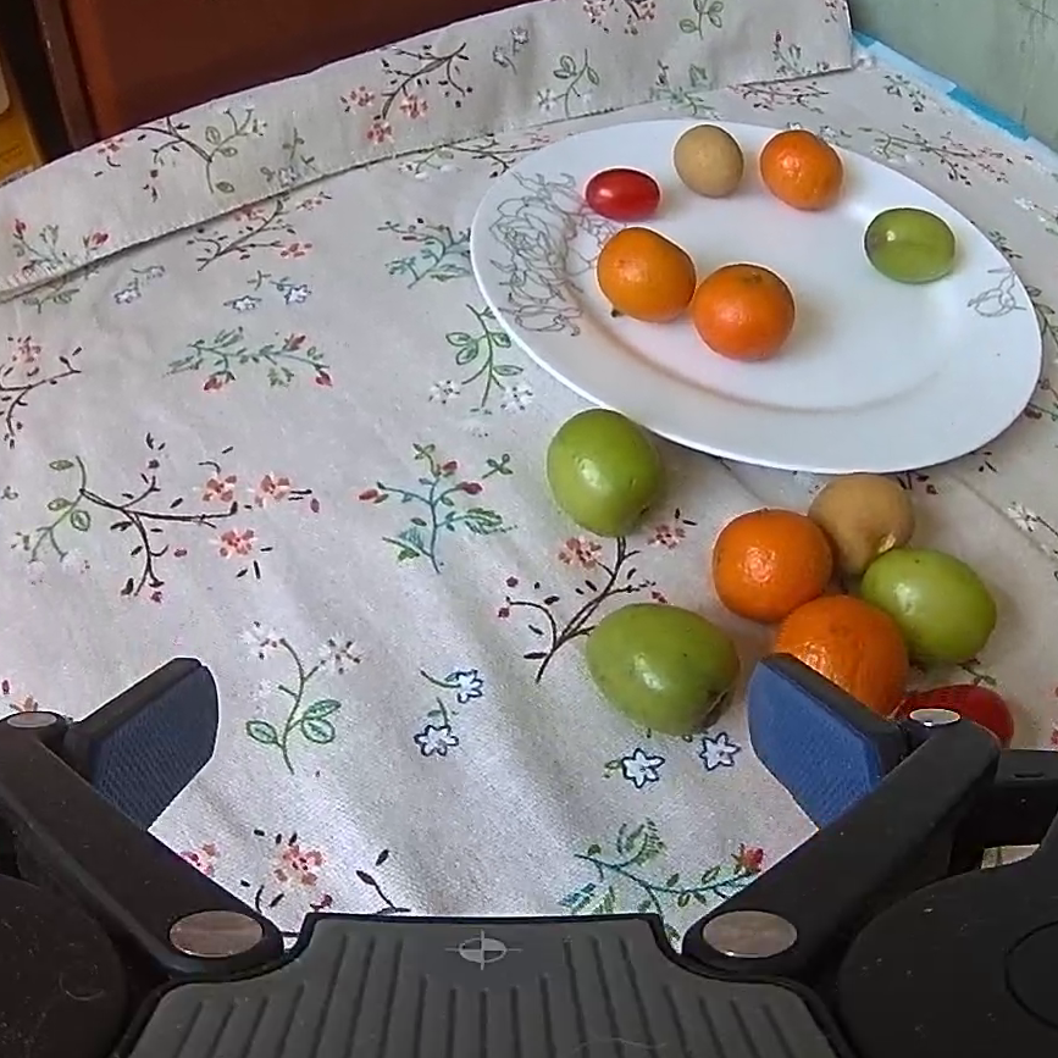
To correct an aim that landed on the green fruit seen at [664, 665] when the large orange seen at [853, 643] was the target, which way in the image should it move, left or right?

right

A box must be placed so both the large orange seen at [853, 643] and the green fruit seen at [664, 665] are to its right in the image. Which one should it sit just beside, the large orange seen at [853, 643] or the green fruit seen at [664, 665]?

the green fruit

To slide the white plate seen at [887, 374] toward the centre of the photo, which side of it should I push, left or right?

right

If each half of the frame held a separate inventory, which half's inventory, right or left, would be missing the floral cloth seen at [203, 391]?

right

